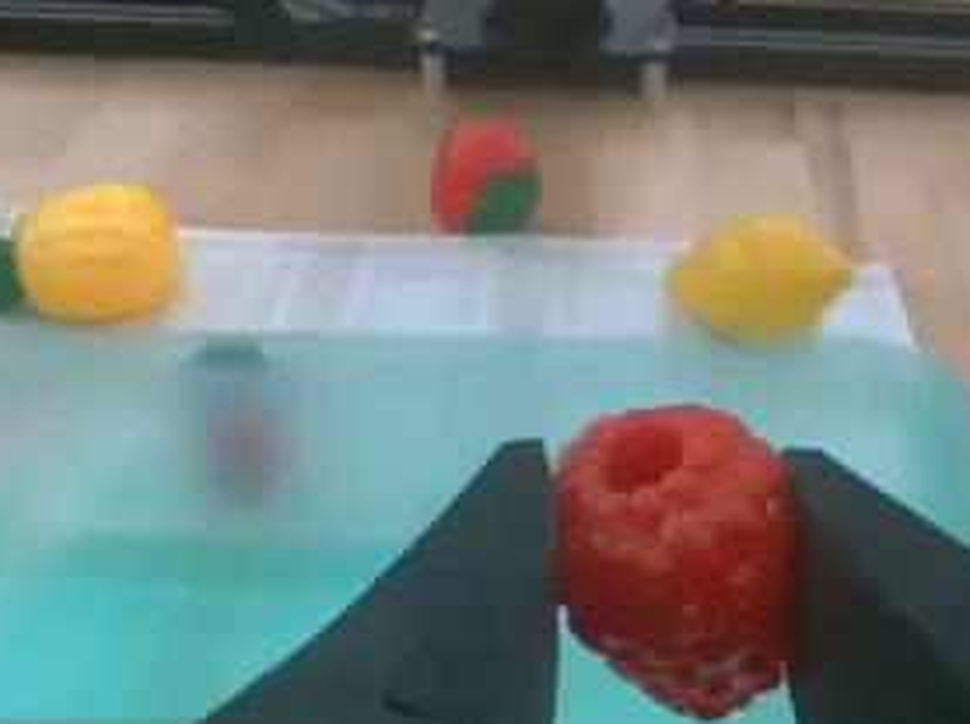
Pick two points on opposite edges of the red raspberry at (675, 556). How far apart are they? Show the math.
True span ≈ 2.7 cm
Endpoints: (675, 403), (675, 711)
Span in the image = 711 - 403 = 308 px
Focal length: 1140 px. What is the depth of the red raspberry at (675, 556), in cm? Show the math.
Depth = focal length * true span / span in the image = 1140 * 2.7 / 308 = 10.0 cm
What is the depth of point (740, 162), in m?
0.505
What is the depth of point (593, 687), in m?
0.287
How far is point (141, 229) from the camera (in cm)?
37.9
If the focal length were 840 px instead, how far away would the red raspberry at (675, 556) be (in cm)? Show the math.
Depth = focal length * true span / span in the image = 840 * 2.7 / 308 = 7.4 cm
